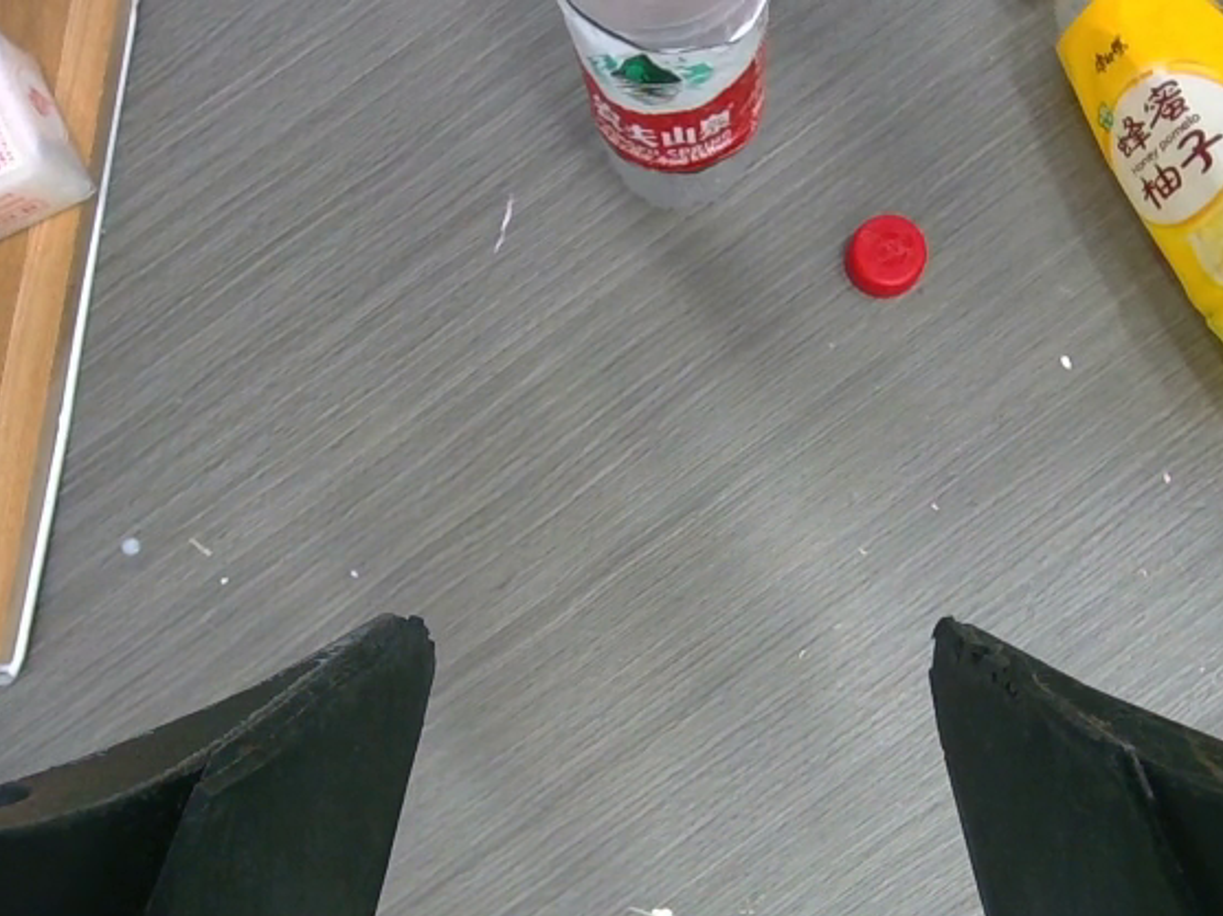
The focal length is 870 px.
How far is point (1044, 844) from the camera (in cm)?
10.3
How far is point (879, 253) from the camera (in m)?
0.343
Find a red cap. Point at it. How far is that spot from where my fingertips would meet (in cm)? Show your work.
Where the fingertips would meet: at (678, 637), depth ≈ 14.9 cm
Red cap: at (888, 253), depth ≈ 34.3 cm
Forward = object depth - fingertip depth = 34.3 - 14.9 = 19.4 cm
Right of the fingertips ≈ 7.9 cm
Down from the fingertips ≈ -12.9 cm
Total distance = sqrt(forward^2 + right^2 + down^2) = sqrt(19.4^2 + 7.9^2 + (-12.9)^2) = 24.6 cm
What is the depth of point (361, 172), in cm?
36.4
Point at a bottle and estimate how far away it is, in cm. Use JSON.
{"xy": [675, 66], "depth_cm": 24.9}
